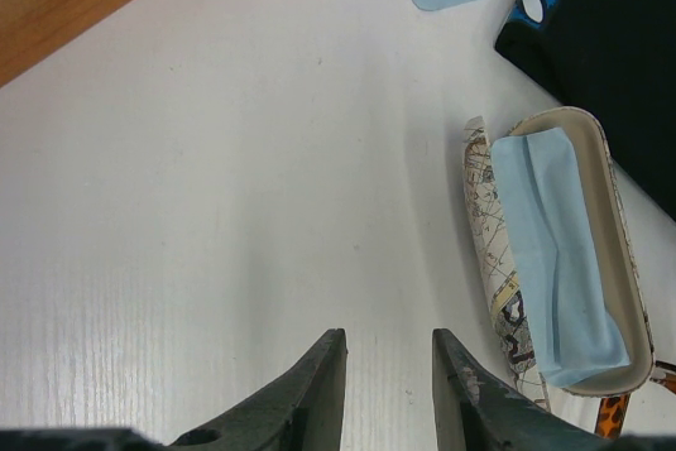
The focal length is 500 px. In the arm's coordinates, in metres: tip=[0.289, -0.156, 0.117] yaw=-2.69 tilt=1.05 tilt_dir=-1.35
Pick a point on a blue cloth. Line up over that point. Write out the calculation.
Blue cloth: at (576, 336)
Where the gripper would land: (313, 339)
Error right in the image ≈ 0.136 m
Error up in the image ≈ -0.001 m
Image right, in the arm's axes = (cos(yaw), sin(yaw)) = (cos(-2.69), sin(-2.69)) = (-0.900, -0.436)
Image up, in the arm's axes = (-sin(yaw), cos(yaw)) = (0.436, -0.900)
Move = error right · image right + error up · image up = 0.136 · (-0.900, -0.436) + (-0.001) · (0.436, -0.900) = (-0.123, -0.058) m
Goal = tip + move = (0.289, -0.156) + (-0.123, -0.058) = (0.166, -0.214) m
Distance to move = √((-0.123)² + (-0.058)²) = 0.136 m
Lined up already (within 0.02 m)? 0.136 ≥ 0.02, so no
